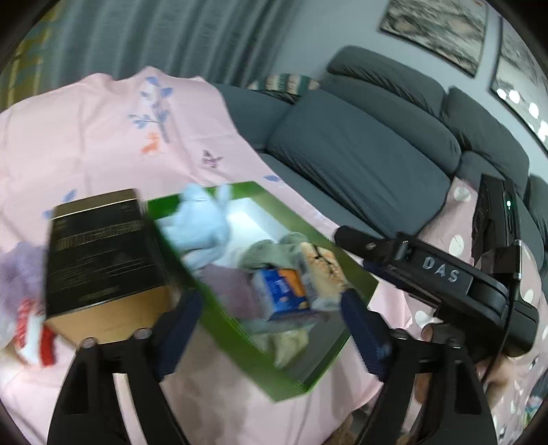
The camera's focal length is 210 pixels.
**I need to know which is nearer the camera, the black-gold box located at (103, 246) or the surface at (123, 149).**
the black-gold box located at (103, 246)

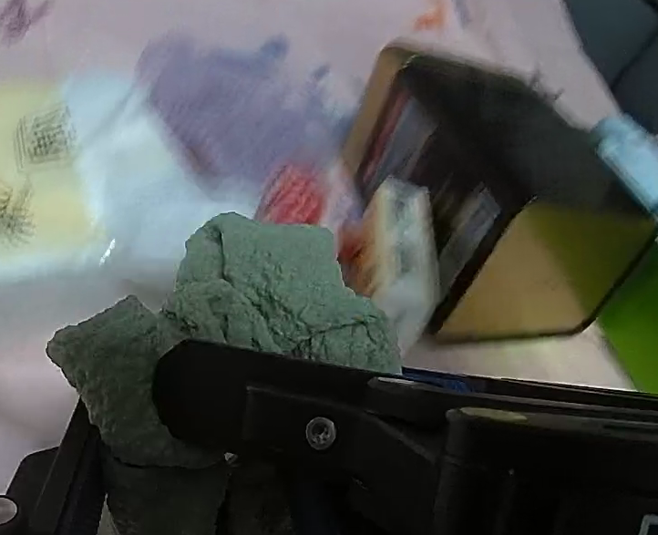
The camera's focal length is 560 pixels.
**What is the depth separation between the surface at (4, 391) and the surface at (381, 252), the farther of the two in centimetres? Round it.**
6cm

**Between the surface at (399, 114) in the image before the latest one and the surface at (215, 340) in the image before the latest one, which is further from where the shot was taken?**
the surface at (399, 114) in the image before the latest one

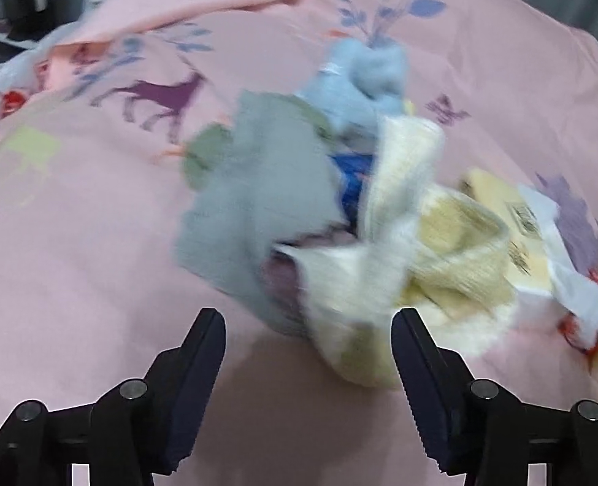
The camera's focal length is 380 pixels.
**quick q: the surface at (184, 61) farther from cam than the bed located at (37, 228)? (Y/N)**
Y

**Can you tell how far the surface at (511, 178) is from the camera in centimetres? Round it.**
38cm

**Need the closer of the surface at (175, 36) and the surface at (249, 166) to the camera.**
the surface at (249, 166)

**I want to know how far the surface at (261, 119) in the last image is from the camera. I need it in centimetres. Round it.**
23cm

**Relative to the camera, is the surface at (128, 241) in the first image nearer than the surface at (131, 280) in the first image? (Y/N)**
N

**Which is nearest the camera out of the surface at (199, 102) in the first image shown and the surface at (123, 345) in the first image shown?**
the surface at (123, 345) in the first image shown

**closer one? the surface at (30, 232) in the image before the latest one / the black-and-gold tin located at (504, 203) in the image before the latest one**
the surface at (30, 232) in the image before the latest one

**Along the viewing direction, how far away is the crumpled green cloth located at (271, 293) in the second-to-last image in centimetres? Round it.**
12cm

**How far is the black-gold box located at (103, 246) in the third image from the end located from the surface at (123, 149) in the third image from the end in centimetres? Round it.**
39cm

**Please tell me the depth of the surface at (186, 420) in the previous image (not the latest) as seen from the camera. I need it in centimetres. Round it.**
9cm

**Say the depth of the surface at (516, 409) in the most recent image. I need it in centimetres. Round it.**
7cm

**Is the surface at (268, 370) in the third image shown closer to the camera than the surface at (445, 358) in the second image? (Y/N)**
Y

